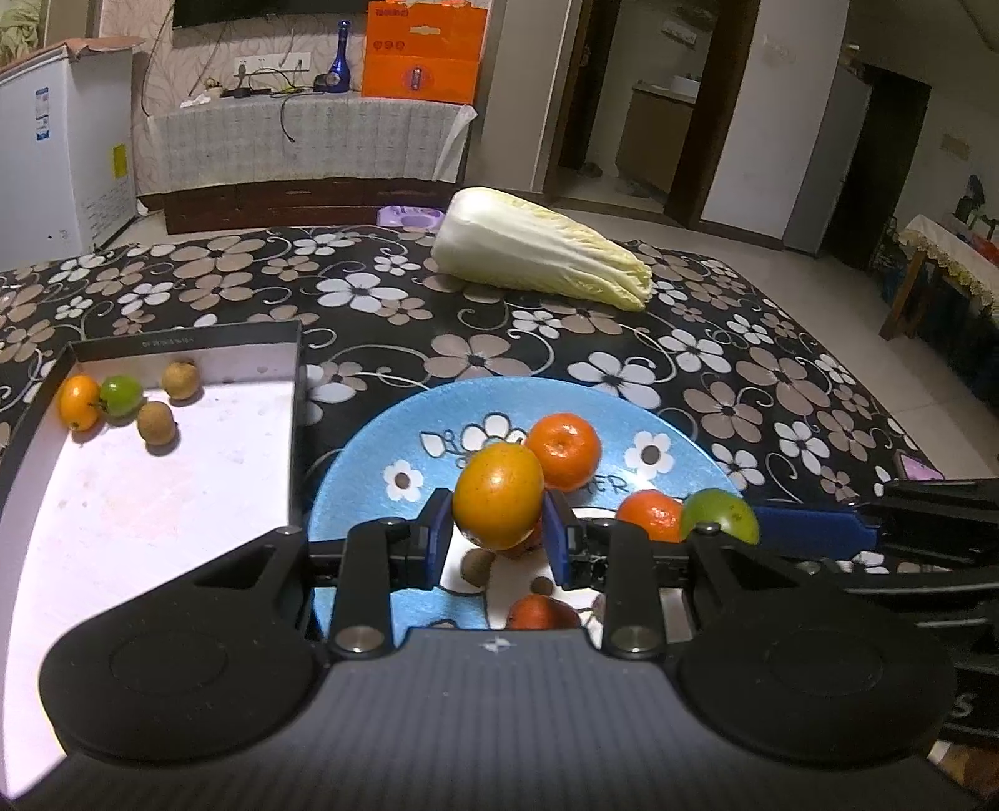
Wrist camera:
A helper must lay a rope straight from the camera to one object. Which requires the longest rope, the pale whole napa cabbage or the yellow-orange oval fruit at (497, 494)?
The pale whole napa cabbage.
Applying a synthetic depth-of-field filter focused right near the lens, which would lose less detail, the round orange mandarin at (563, 451) or the pale whole napa cabbage?
The round orange mandarin.
Pulled directly away from the camera, would the round orange mandarin at (563, 451) lead the way ahead of the yellow-orange oval fruit at (497, 494)?
Yes.
